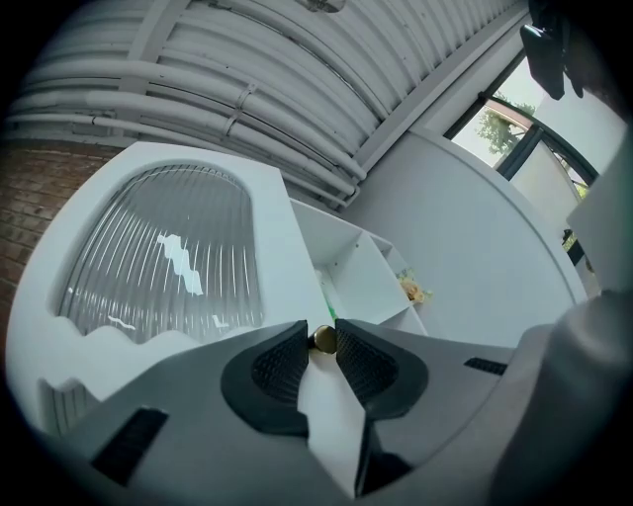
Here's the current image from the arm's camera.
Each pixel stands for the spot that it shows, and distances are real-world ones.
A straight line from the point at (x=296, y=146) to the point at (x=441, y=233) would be 116.6 centimetres long.
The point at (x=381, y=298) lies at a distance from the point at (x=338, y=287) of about 18.8 centimetres.
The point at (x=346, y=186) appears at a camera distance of 111.4 centimetres.
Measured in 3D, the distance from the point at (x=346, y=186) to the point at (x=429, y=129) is 92.9 centimetres.
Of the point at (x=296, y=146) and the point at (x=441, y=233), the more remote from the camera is the point at (x=296, y=146).
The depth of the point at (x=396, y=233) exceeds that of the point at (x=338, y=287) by 44.8 centimetres.
